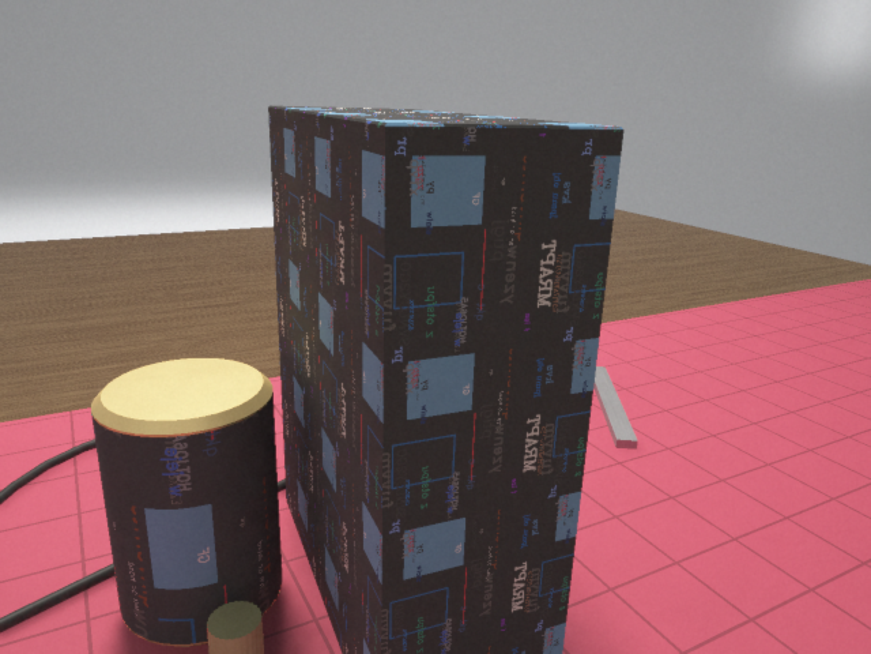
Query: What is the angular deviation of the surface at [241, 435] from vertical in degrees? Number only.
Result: 0
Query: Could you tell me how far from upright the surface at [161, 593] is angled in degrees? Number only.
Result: 0
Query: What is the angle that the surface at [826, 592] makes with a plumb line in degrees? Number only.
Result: 90
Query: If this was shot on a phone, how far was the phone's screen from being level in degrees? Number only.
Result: 71
